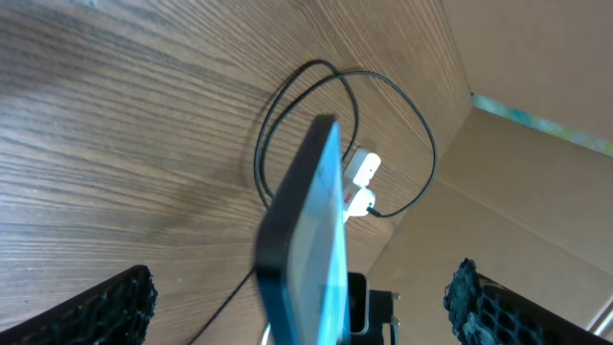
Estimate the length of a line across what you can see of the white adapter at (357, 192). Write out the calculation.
Real span ≈ 11.1 cm
Opposite edges: (354, 216), (364, 150)
Span in pixels = √((364 - 354)² + (216 - 150)²) = 67 px
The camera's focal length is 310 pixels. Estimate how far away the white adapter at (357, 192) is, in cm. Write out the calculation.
Depth = focal length × real span / span in pixels = 310 × 11.1 / 67 = 51.4 cm
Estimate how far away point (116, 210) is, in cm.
28.9
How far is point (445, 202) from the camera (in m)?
0.81
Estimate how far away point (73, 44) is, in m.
0.21
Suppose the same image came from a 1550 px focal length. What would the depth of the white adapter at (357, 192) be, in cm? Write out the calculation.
Depth = focal length × real span / span in pixels = 1550 × 11.1 / 67 = 256.8 cm
